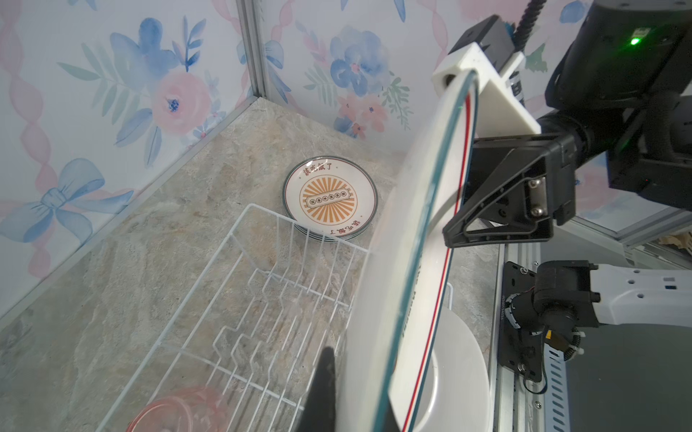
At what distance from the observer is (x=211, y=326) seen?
0.389 m

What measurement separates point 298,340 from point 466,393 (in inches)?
9.83

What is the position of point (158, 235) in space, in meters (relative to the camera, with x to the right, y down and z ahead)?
(-0.340, 0.025, 0.451)

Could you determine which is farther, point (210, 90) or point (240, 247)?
point (210, 90)

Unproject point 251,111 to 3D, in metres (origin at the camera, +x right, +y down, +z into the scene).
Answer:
(-0.238, -0.276, 0.650)

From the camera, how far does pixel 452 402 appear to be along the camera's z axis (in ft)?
0.792

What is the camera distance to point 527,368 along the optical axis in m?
0.415

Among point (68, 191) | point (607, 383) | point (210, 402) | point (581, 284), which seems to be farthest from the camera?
point (607, 383)

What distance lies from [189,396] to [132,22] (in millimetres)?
525

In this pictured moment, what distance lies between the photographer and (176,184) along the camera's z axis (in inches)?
20.06

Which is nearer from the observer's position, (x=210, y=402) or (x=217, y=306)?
(x=210, y=402)

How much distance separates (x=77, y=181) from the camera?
40.3cm

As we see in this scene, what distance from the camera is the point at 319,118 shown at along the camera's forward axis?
0.723m

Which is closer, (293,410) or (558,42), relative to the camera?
(293,410)

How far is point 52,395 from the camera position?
325mm

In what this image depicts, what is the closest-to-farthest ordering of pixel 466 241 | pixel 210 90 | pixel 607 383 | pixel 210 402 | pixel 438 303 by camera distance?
pixel 438 303
pixel 466 241
pixel 210 402
pixel 607 383
pixel 210 90

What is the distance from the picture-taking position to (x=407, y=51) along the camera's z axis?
50.1 cm

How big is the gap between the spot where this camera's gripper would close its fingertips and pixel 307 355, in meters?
0.333

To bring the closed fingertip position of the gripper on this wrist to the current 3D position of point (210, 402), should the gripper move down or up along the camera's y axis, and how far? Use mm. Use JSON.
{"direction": "down", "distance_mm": 161}

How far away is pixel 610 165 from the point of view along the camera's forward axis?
0.209 m

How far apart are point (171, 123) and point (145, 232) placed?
8.87 inches

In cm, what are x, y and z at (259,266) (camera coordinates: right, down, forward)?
(-14.9, 7.8, 44.7)

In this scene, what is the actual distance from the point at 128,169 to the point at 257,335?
392mm

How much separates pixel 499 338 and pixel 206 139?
2.407ft

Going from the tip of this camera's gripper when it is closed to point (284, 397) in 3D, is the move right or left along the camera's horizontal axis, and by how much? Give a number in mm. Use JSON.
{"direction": "left", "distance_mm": 82}

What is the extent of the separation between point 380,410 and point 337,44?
645mm

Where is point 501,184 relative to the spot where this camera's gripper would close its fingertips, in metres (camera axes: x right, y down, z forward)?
(0.108, -0.074, 0.068)
